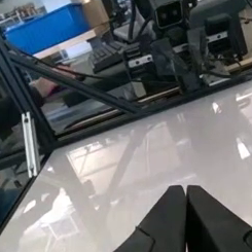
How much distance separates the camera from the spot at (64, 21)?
2482 millimeters
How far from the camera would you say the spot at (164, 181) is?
470 millimeters
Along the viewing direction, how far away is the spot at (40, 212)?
536 millimeters
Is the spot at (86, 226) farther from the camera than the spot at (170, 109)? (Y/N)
N
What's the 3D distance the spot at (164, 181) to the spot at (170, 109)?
282 millimeters
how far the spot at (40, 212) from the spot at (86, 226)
121 millimeters
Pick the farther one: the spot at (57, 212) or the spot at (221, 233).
the spot at (57, 212)
